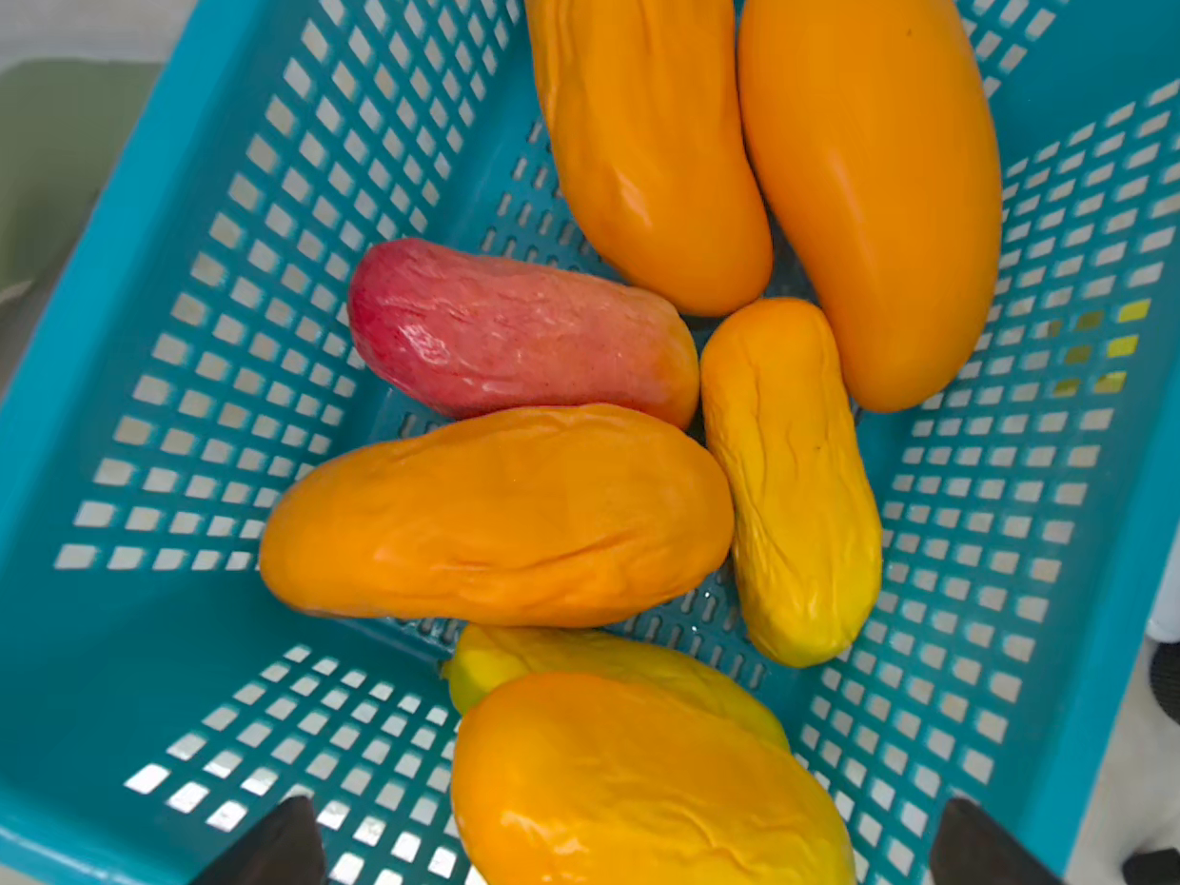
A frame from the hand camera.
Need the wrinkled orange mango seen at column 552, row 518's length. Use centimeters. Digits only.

14.0

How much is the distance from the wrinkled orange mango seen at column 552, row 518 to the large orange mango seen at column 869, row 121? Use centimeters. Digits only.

15.1

